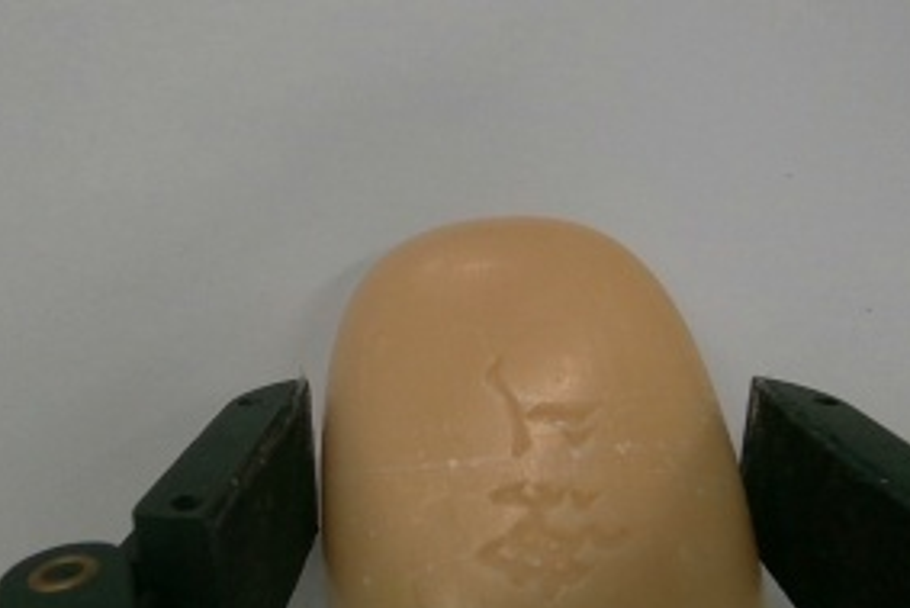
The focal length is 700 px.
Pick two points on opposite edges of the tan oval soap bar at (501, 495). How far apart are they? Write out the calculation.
Actual span ≈ 4.9 cm
Opposite edges: (326, 495), (741, 495)
Span in the image = 741 - 326 = 415 px
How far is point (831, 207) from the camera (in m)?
0.134
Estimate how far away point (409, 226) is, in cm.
13.3
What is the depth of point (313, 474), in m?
0.092
